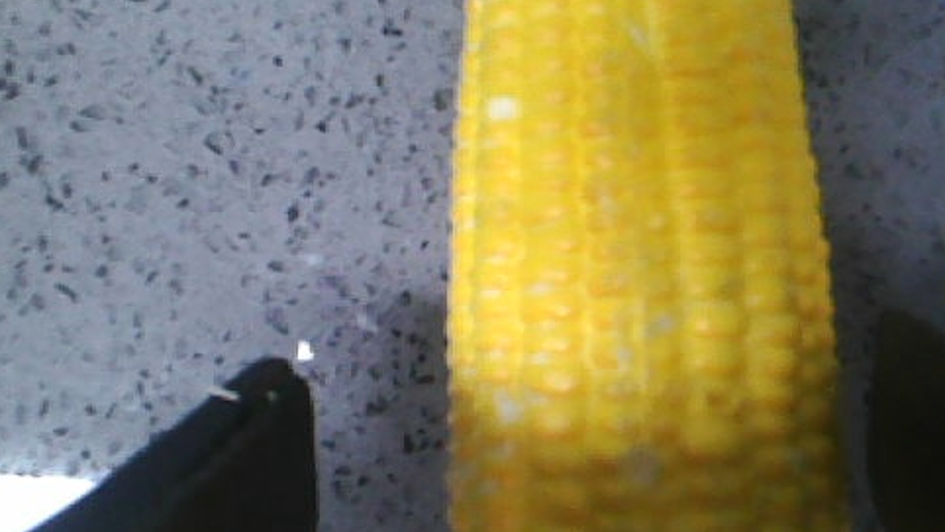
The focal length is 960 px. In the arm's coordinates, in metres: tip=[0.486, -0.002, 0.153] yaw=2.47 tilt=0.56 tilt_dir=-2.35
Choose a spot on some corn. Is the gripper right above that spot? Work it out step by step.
Corn: at (649, 499)
Spot straight below the gripper: (604, 423)
Error right in the picture ≈ 0.004 m
Error up in the picture ≈ -0.007 m
Picture right, in the arm's axes = (cos(yaw), sin(yaw)) = (cos(2.47), sin(2.47)) = (-0.783, 0.622)
Picture up, in the arm's axes = (-sin(yaw), cos(yaw)) = (-0.622, -0.783)
Move = error right × picture right + error up × picture up = 0.004 × (-0.783, 0.622) + (-0.007) × (-0.622, -0.783) = (0.001, 0.008) m
Target = tip + move = (0.486, -0.002) + (0.001, 0.008) = (0.487, 0.006) m
Distance to move = √(0.001² + 0.008²) = 0.008 m
Lined up (within 0.02 m)? 0.008 < 0.02, so yes
